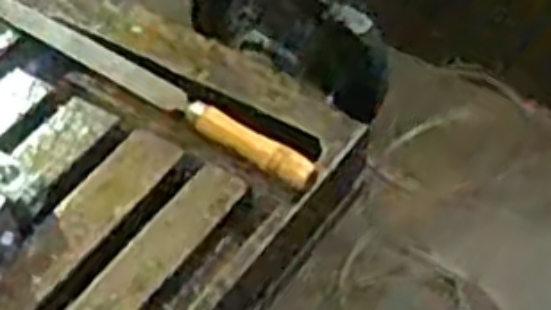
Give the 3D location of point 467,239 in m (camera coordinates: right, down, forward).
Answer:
(0.287, 0.127, 1.630)

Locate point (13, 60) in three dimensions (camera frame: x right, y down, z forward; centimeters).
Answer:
(-17.2, -6.3, 69.1)

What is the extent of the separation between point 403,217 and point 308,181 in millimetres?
1081

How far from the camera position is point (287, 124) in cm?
63.3

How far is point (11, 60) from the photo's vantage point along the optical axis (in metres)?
0.690

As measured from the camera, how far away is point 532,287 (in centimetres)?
159.1

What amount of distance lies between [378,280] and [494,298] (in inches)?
6.68

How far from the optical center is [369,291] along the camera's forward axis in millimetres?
1607

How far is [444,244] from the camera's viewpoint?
163.3 centimetres

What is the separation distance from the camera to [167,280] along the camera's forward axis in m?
0.553

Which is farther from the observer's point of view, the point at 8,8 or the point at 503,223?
the point at 503,223

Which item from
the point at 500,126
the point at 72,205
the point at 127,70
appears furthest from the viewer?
the point at 500,126

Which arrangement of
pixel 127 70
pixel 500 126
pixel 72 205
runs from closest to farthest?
1. pixel 72 205
2. pixel 127 70
3. pixel 500 126

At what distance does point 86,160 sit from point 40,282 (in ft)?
0.327

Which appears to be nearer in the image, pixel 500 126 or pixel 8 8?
pixel 8 8

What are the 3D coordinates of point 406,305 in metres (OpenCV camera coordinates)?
(0.195, 0.225, 1.604)

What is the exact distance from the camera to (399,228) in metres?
1.641

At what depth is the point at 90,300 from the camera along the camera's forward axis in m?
0.541

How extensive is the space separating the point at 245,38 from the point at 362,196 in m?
0.918

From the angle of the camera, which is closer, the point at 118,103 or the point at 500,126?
the point at 118,103

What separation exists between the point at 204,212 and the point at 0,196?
11.1 cm

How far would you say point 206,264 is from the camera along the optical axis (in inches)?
22.19
